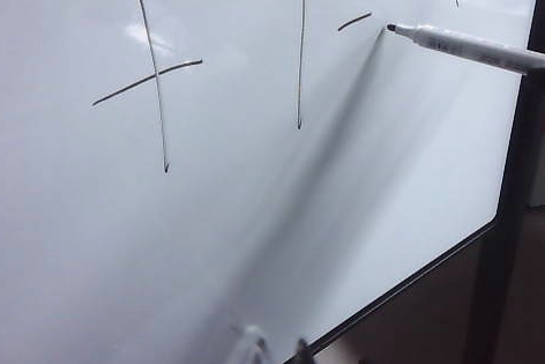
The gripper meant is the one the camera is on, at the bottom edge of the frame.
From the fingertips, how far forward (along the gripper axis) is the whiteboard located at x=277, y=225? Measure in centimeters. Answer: 24.6 centimeters
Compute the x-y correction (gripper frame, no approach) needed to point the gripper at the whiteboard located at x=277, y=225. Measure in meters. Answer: left 0.032 meters; down 0.158 meters
